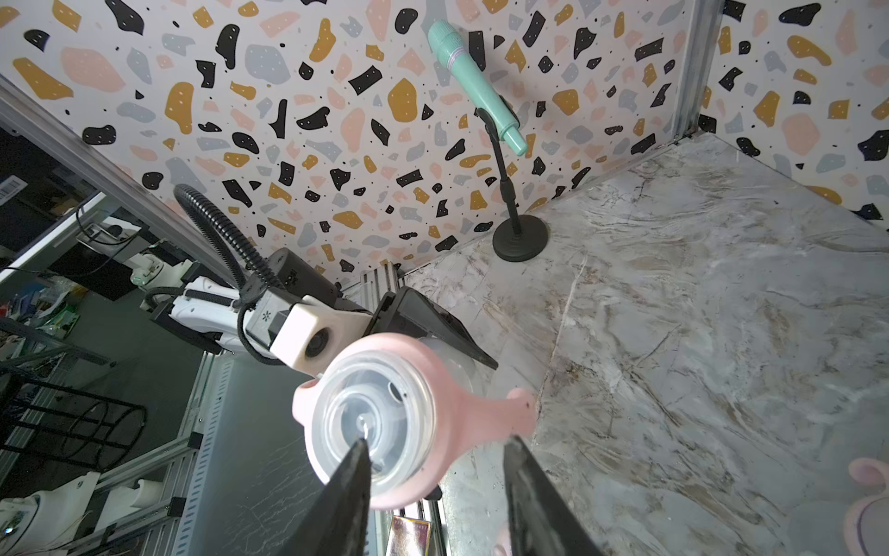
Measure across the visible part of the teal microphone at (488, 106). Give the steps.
Real size ≈ 23.6 cm
Edges: (432, 24), (521, 154)
Apparent size = √((521 − 432)² + (154 − 24)²) = 158 px
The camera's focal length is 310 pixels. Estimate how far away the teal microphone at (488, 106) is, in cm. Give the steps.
Distance from the camera = focal length × real size ÷ apparent size = 310 × 23.6 ÷ 158 = 46.3 cm
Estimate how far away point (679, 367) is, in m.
0.431
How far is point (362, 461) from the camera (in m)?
0.085
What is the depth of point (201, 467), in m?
0.640
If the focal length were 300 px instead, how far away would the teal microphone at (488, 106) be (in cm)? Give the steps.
Distance from the camera = focal length × real size ÷ apparent size = 300 × 23.6 ÷ 158 = 44.8 cm
